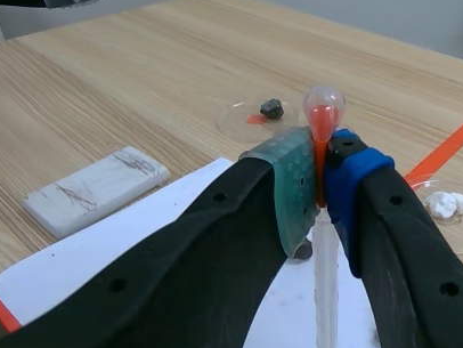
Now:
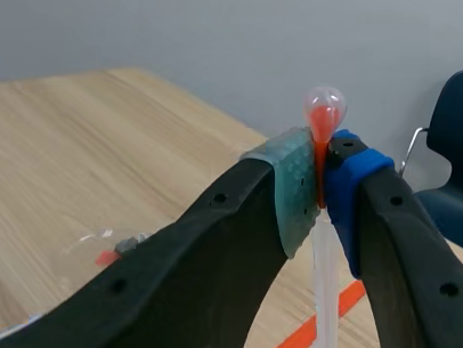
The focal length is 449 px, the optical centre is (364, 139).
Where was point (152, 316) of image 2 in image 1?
on the gripper
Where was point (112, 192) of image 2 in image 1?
[238, 77]
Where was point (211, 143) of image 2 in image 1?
[307, 36]
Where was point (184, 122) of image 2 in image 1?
[276, 24]
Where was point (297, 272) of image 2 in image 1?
[416, 116]
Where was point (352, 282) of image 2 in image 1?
out of view
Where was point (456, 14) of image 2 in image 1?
out of view
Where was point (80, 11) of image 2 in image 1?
out of view
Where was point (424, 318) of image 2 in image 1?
on the gripper
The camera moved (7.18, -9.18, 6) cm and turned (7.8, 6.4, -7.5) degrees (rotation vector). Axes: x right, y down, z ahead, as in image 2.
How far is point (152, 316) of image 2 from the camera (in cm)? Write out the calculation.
Same point in image 1: it moves with the camera, so can't triangulate
Estimated depth: about 6.2 cm
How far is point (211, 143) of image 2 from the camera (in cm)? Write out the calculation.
Same point in image 1: (307, 36)
Lens distortion: small
With the camera's turn undone = (307, 36) rotated by (-7.8, -6.4, 7.5) degrees = (267, 88)
Disparity in x = 267 - 211 = 56 px
Pixels from centre = 267 - 364 = -97 px
Depth = (focal length * move right - pixels from centre * move ahead) / disparity = (449 * 7.18 - (-97) * 6) / 56 = (3223.82 - (-582)) / 56 = 3805.82 / 56 = 68.0 cm
